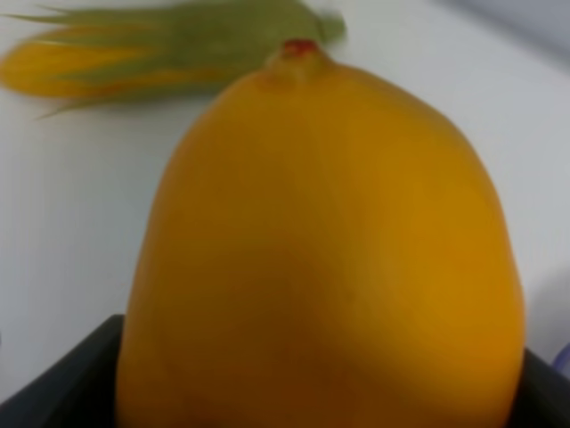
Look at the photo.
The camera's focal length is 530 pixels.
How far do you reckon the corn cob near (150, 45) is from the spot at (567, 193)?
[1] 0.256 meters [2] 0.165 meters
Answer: [1]
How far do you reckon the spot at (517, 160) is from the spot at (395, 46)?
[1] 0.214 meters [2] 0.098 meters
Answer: [2]
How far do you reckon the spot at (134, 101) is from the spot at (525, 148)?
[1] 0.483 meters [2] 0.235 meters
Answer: [2]
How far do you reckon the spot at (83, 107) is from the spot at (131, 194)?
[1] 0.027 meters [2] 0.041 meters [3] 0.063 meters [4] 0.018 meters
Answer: [3]
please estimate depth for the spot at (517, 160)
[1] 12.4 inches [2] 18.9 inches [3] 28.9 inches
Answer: [1]
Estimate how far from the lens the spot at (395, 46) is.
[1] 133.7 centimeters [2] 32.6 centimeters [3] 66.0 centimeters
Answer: [2]
